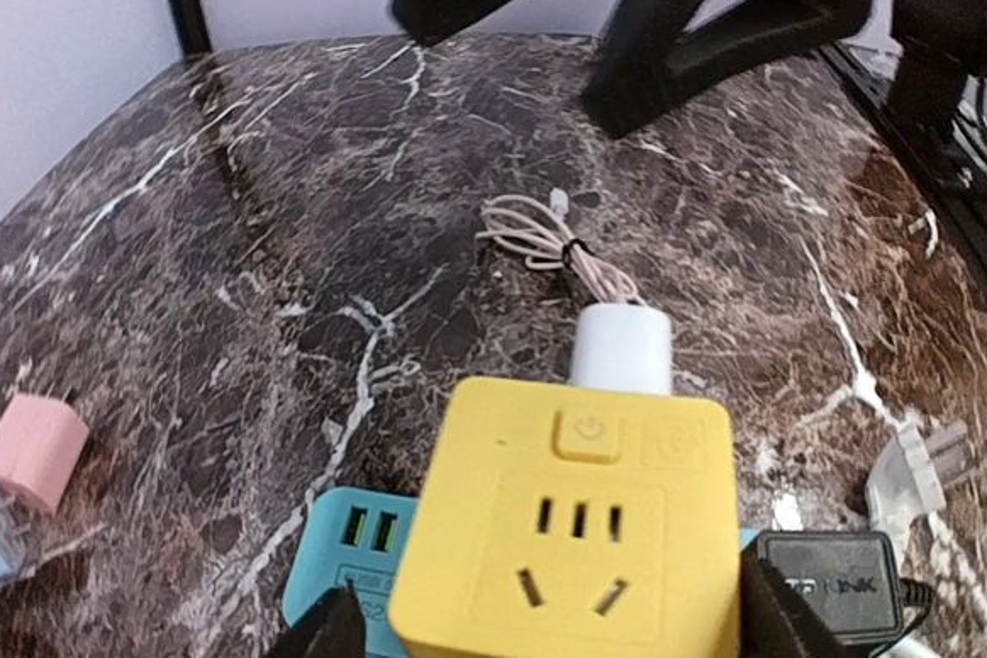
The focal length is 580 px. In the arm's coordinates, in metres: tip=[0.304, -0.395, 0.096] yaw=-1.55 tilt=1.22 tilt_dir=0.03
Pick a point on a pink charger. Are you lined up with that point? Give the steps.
Pink charger: at (36, 445)
Going straight down, the gripper lands at: (520, 616)
Gap right in the picture: about -0.198 m
Gap up in the picture: about 0.061 m
Picture right, in the arm's axes = (cos(yaw), sin(yaw)) = (cos(-1.55), sin(-1.55)) = (0.021, -1.000)
Picture up, in the arm's axes = (-sin(yaw), cos(yaw)) = (1.000, 0.021)
Move = gap right * picture right + gap up * picture up = -0.198 * (0.021, -1.000) + 0.061 * (1.000, 0.021) = (0.057, 0.199) m
Target = tip + move = (0.304, -0.395) + (0.057, 0.199) = (0.361, -0.196) m
Distance to move = sqrt(0.057^2 + 0.199^2) = 0.207 m
Lined up (within 0.02 m)? 0.207 >= 0.02, so no
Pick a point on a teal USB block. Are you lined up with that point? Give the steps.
Teal USB block: at (353, 541)
Going straight down, the gripper lands at: (520, 616)
Gap right in the picture: about -0.049 m
Gap up in the picture: about 0.036 m
Picture right, in the arm's axes = (cos(yaw), sin(yaw)) = (cos(-1.55), sin(-1.55)) = (0.021, -1.000)
Picture up, in the arm's axes = (-sin(yaw), cos(yaw)) = (1.000, 0.021)
Move = gap right * picture right + gap up * picture up = -0.049 * (0.021, -1.000) + 0.036 * (1.000, 0.021) = (0.035, 0.050) m
Target = tip + move = (0.304, -0.395) + (0.035, 0.050) = (0.339, -0.345) m
Distance to move = sqrt(0.035^2 + 0.050^2) = 0.061 m
Lined up (within 0.02 m)? 0.061 >= 0.02, so no
